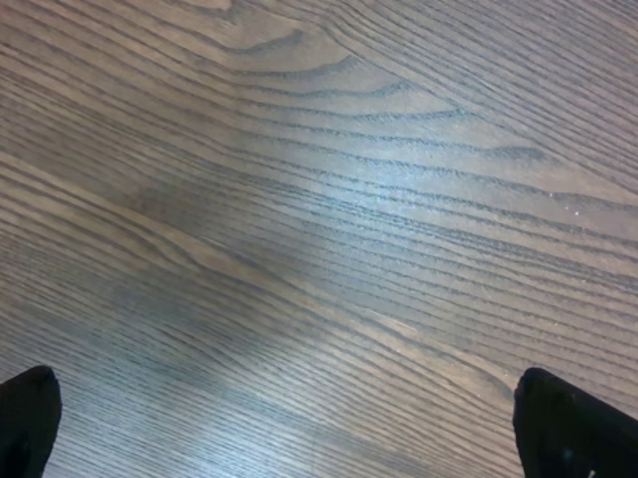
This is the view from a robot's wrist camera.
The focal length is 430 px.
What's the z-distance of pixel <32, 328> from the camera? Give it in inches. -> 9 in
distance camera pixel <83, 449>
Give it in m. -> 0.23 m
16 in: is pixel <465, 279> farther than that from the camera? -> no
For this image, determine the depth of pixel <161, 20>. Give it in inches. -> 8 in
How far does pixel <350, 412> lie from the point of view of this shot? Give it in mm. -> 251 mm
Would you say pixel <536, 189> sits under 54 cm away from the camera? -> yes
